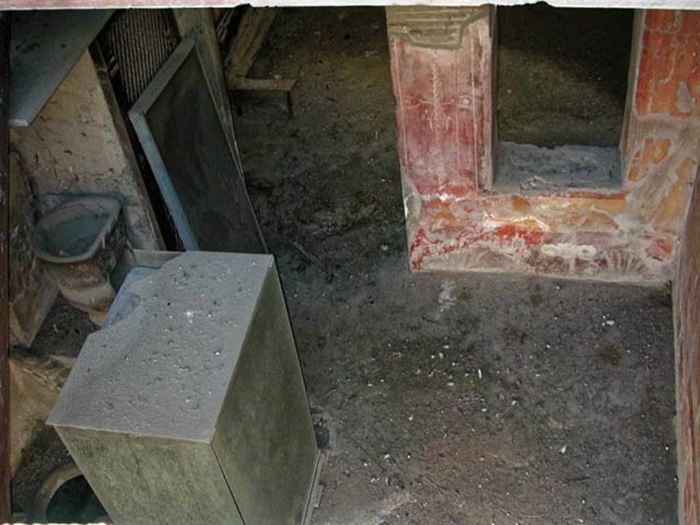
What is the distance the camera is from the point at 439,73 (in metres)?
4.47

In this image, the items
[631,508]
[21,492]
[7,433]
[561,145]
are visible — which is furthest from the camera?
[561,145]

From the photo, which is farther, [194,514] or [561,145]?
[561,145]

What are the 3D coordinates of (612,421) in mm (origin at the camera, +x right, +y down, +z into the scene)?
(1434, 870, 4602)

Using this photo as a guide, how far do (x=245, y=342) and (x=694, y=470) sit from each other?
83.8 inches

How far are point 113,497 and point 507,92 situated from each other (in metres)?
4.62

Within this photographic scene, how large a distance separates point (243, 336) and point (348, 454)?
160 cm

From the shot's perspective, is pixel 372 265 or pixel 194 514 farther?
pixel 372 265

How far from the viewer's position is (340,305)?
5465mm

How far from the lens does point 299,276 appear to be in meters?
5.69

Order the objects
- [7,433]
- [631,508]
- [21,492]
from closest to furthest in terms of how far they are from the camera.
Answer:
[7,433] < [631,508] < [21,492]

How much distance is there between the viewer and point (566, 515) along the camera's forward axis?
14.0ft

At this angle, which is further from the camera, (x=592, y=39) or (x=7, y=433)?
(x=592, y=39)

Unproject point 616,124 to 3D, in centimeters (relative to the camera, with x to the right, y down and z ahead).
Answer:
(200, -104, 631)

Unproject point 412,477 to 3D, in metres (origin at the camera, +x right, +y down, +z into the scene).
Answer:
(0.34, 1.15, 4.52)

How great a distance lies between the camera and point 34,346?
502 centimetres

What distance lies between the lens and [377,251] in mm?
5777

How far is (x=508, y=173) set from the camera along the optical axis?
5.05 meters

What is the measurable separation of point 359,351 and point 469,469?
3.45 ft

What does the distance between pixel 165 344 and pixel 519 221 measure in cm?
253

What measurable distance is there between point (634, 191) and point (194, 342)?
2755 mm

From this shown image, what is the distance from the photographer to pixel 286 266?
5.77m

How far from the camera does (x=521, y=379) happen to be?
15.9 feet
